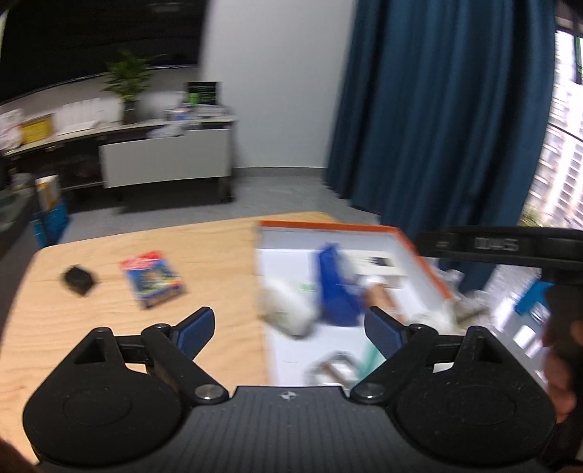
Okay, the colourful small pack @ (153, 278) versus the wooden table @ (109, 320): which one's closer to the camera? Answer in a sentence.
For the colourful small pack @ (153, 278) versus the wooden table @ (109, 320), closer to the camera is the wooden table.

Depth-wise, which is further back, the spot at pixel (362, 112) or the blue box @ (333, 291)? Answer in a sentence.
Comparing the spot at pixel (362, 112) with the blue box @ (333, 291), the object at greater depth is the spot at pixel (362, 112).

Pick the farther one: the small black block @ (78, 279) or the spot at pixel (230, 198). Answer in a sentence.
Checking the small black block @ (78, 279) against the spot at pixel (230, 198), the farther from the camera turns out to be the spot at pixel (230, 198).

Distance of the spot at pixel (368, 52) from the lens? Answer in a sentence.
Along the camera's viewing axis, the spot at pixel (368, 52) is 119.1 cm out.

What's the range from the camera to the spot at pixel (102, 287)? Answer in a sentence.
The spot at pixel (102, 287) is at a depth of 29.9 cm.

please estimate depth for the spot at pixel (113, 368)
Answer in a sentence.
The spot at pixel (113, 368) appears at a camera distance of 6.1 cm.

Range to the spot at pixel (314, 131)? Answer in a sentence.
In this image, the depth of the spot at pixel (314, 131) is roughly 172.6 cm.

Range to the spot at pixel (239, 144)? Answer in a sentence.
The spot at pixel (239, 144) is at a depth of 163.0 cm.

